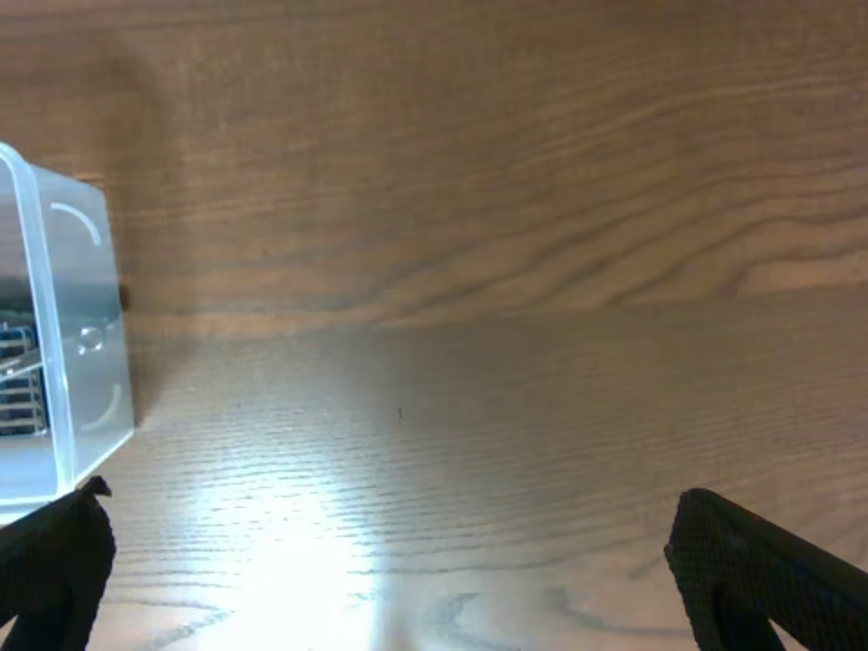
Prompt: In which direction and by how much should the end effector translate sideways to align with the hammer in inches? Positive means right.
Response: -9.5

Prompt: what's the forward distance to the hammer from the fingertips along the tool axis
Give it in inches.
Response: 10.3

